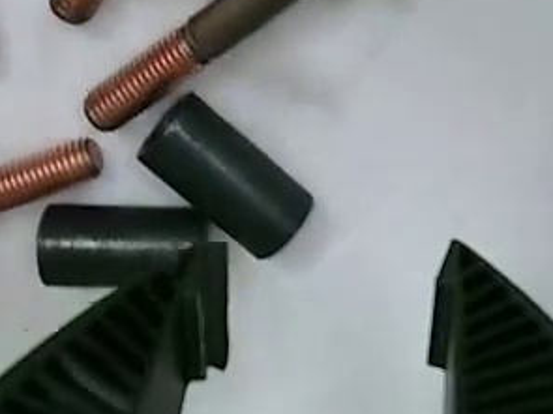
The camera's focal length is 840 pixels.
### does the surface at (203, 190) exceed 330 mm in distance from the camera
no

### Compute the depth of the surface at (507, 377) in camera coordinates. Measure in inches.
4.0 in

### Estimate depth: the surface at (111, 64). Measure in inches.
7.2 in

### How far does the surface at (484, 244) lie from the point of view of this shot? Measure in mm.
196 mm

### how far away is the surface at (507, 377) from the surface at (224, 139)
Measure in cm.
8.9 cm

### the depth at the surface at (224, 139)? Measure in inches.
6.9 in

